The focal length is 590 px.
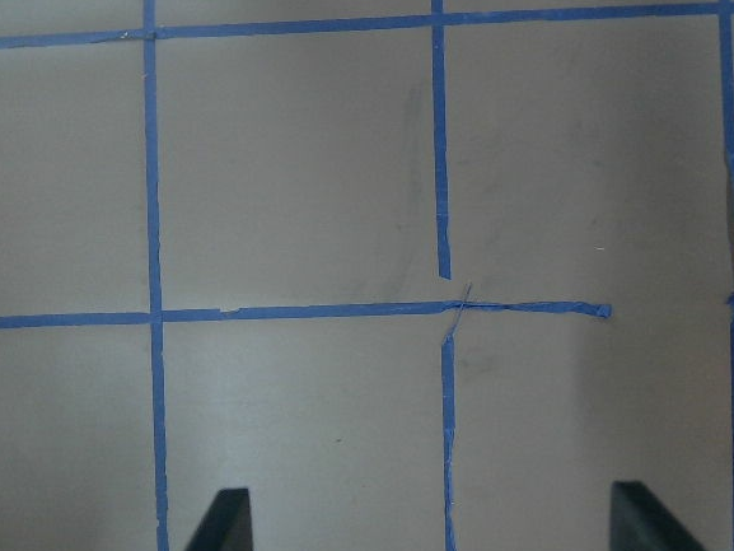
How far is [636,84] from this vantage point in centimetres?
48.4

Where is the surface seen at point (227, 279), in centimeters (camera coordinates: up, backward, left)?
(-0.3, -50.0, 11.8)

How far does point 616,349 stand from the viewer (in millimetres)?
481

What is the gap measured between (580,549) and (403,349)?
8.70 inches

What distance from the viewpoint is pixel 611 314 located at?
48.2 centimetres

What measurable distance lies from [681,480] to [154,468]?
17.31 inches

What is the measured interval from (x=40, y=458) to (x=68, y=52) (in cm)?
34.7

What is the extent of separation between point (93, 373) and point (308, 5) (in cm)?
35.9

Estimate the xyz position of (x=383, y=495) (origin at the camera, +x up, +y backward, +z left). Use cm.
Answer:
(-18.4, -49.0, -1.4)

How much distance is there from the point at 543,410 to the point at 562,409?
0.016 meters

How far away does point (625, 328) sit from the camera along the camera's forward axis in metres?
0.481

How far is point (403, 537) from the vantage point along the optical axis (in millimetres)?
489

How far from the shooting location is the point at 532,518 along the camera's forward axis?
1.585 ft

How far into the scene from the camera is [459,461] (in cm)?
48.7

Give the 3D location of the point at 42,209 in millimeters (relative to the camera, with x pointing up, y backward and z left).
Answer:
(56, -510, 276)

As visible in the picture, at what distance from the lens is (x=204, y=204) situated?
50.2 centimetres

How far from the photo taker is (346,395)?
493mm

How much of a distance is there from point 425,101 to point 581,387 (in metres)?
0.271
